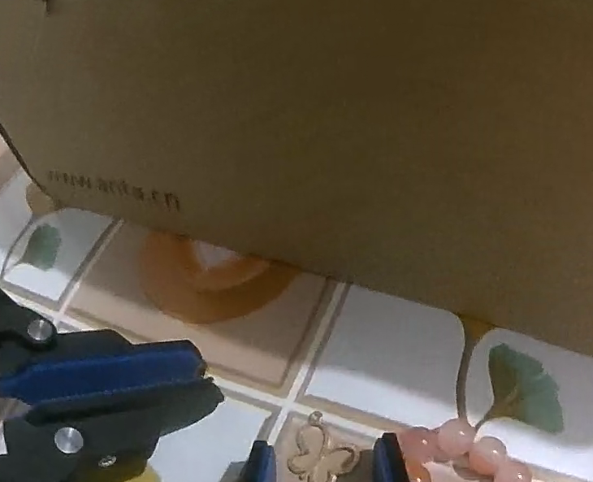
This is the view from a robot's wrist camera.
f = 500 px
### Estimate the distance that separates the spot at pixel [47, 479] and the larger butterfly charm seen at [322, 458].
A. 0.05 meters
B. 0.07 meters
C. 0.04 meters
B

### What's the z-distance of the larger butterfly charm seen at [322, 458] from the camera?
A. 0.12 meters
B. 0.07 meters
A

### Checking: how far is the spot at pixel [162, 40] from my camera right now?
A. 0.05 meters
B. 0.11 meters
B

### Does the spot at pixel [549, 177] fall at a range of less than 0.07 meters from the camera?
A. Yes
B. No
B

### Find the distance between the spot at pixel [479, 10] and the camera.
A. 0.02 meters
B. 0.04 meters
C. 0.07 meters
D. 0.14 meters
C

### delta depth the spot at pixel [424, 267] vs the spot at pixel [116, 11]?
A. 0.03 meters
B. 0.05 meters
A

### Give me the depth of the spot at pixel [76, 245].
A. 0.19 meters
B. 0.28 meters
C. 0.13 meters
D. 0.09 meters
A

